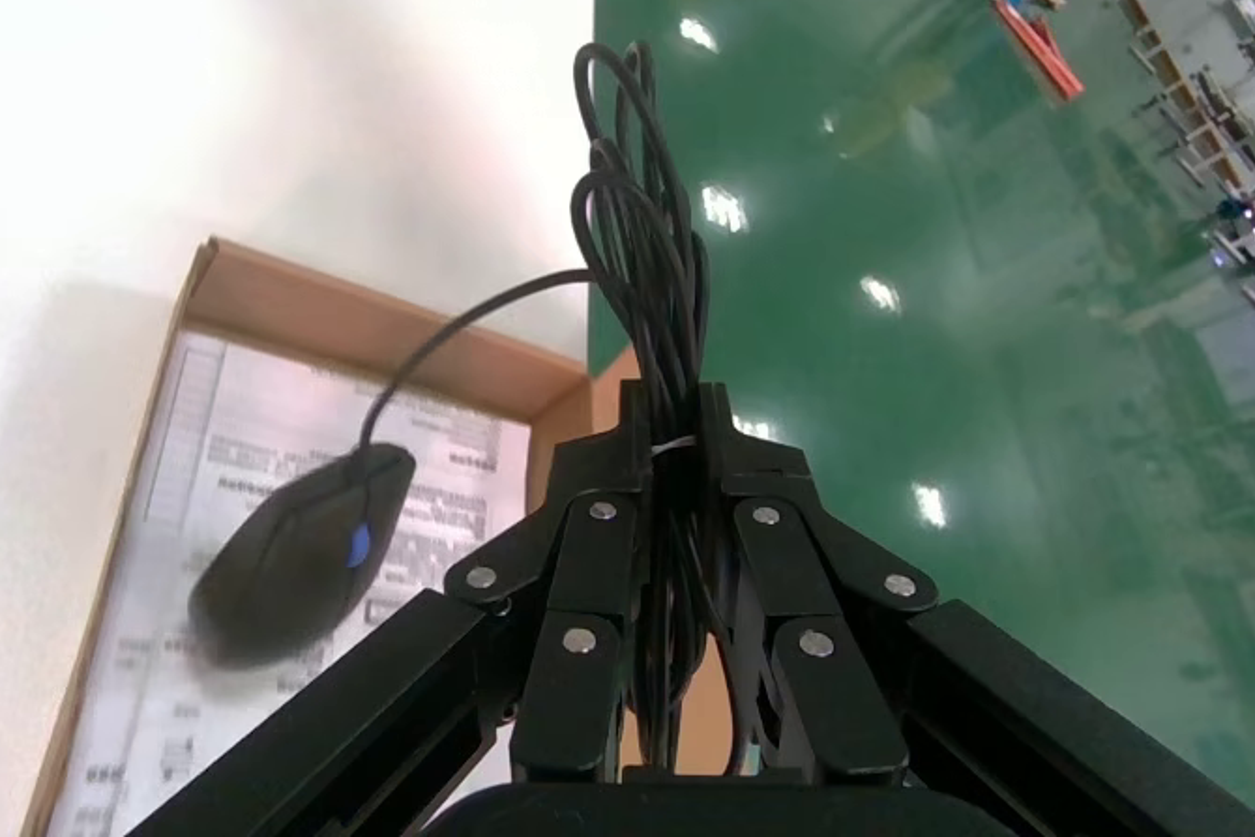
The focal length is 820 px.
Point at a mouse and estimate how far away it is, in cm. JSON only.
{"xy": [287, 575], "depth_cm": 28.8}
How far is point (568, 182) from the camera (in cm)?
50.4
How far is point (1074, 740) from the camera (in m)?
0.078
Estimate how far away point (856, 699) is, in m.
0.083
